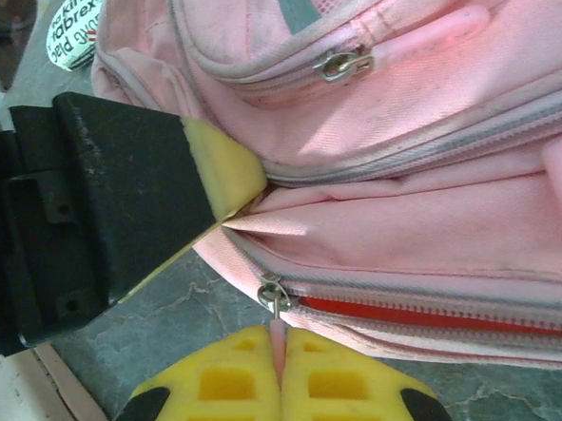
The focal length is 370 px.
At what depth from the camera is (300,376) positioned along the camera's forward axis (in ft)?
0.223

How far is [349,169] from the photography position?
0.407ft

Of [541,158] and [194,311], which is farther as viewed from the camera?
[194,311]

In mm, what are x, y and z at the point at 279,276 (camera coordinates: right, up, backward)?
(-1, -22, -125)

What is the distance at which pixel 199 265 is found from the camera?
0.645 ft

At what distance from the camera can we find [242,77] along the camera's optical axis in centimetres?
13.3

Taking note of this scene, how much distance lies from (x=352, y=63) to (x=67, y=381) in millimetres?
224

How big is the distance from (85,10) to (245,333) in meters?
0.354

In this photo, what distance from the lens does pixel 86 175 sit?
0.095 meters

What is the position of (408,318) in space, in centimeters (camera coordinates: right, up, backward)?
(3.7, -3.1, -10.6)

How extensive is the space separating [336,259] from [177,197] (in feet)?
0.177

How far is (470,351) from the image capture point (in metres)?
0.100

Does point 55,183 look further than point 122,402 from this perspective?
No

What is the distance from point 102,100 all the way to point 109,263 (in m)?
0.046

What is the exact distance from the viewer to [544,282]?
0.088 m

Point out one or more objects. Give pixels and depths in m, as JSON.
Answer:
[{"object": "metal slider", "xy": [274, 295], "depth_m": 0.123}, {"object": "red strip", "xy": [423, 317], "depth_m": 0.104}]

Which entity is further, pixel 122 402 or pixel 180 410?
pixel 122 402

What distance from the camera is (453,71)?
0.349 feet
